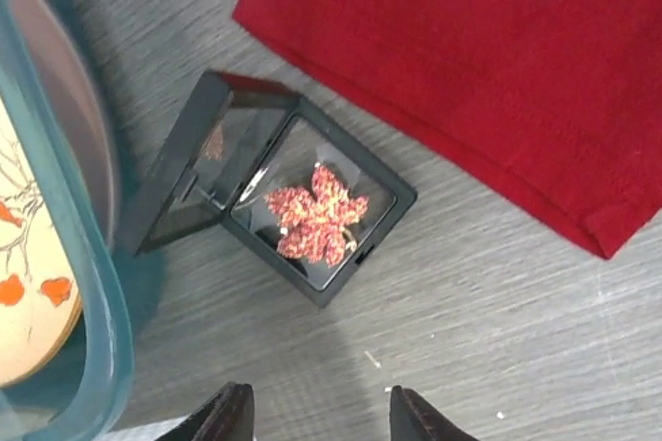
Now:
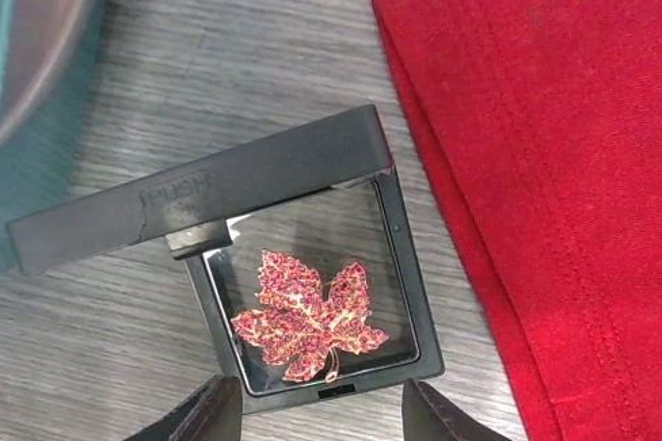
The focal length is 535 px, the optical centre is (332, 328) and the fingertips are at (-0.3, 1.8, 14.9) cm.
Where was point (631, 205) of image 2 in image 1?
[458, 5]
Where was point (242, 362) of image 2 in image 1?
[301, 273]
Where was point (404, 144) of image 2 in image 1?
[305, 81]
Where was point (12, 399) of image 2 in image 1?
[206, 388]
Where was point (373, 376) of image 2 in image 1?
[379, 229]
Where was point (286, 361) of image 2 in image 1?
[322, 254]
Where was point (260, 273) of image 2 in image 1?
[271, 210]
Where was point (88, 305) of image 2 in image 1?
[210, 302]
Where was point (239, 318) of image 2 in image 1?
[279, 245]
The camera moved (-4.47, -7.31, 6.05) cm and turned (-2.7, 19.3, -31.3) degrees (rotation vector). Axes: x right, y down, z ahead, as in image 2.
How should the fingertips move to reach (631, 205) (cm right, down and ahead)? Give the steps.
Match in image 1: (458, 5)
Lens distortion: small
Corrected for the turn = (458, 5) rotated by (2.7, -19.3, 31.3) degrees = (434, 57)
Disparity in x = 434 - 631 = -197 px
Pixels from centre = 434 - 332 = 102 px
Depth = (focal length * move right - pixels from centre * move ahead) / disparity = (535 * (-4.47) - 102 * 6.05) / (-197) = (-2391.45 - 617.1) / (-197) = -3008.55 / (-197) = 15.3 cm
Right of the camera ≈ 8.7 cm
Down from the camera ≈ -3.6 cm
Offset = (right, down, depth) - fingertips = (8.7, -3.6, 15.3) - (-0.3, 1.8, 14.9) = (9.0, -5.4, 0.4) cm
Between the fingers? no
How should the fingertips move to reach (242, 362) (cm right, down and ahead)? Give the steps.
Match in image 1: (301, 273)
Lens distortion: small
Corrected for the turn = (301, 273) rotated by (2.7, -19.3, 31.3) degrees = (162, 184)
Disparity in y = 184 - 362 = -178 px
Pixels from centre = 184 - 328 = -144 px
Depth = (focal length * move down - pixels from centre * move ahead) / disparity = (535 * (-7.31) - (-144) * 6.05) / (-178) = (-3910.85 - (-871.2)) / (-178) = -3039.65 / (-178) = 17.1 cm
Right of the camera = (x - centre x) * depth / focal length = (242 - 332) * 17.1 / 535 = -2.9 cm
Down from the camera = (y - centre y) * depth / focal length = (362 - 328) * 17.1 / 535 = 1.1 cm
Offset = (right, down, depth) - fingertips = (-2.9, 1.1, 17.1) - (-0.3, 1.8, 14.9) = (-2.6, -0.7, 2.2) cm
Between the fingers? no
